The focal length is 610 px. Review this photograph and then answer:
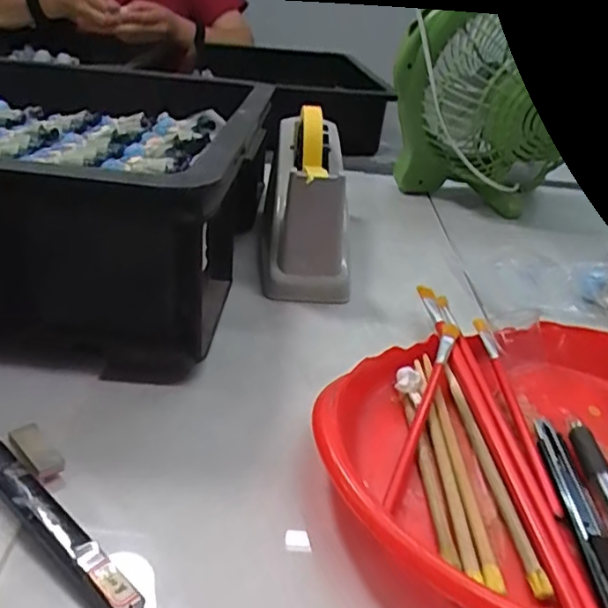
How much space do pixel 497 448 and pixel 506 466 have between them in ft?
0.04

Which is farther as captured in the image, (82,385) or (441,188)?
(441,188)

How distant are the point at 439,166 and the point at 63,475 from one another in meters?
0.59

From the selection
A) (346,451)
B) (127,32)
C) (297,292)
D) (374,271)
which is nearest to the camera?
(346,451)

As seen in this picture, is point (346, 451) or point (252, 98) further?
point (252, 98)

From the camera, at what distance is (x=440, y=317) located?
42.7 centimetres

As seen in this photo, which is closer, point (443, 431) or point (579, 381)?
point (443, 431)

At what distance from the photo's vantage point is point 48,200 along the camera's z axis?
32.8cm

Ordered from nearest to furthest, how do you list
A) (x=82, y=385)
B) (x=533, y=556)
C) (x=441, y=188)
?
(x=533, y=556), (x=82, y=385), (x=441, y=188)

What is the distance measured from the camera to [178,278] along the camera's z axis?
0.35m

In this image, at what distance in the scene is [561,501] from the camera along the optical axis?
297 millimetres

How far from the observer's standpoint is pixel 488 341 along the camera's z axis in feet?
1.35

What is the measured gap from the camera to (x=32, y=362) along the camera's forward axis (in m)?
0.37

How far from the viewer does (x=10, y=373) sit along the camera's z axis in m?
0.36

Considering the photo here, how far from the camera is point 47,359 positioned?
37.3 centimetres

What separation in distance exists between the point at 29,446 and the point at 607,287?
445mm

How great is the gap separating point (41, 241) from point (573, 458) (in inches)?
12.55

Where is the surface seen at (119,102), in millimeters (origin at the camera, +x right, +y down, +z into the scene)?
(-244, -266, 806)

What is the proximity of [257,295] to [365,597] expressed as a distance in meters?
0.27

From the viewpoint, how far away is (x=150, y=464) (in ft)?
1.02

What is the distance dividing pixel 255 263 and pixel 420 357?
7.30 inches

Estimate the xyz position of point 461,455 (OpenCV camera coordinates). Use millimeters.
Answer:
(84, 80, 325)

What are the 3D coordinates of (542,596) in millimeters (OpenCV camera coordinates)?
(98, 120, 252)
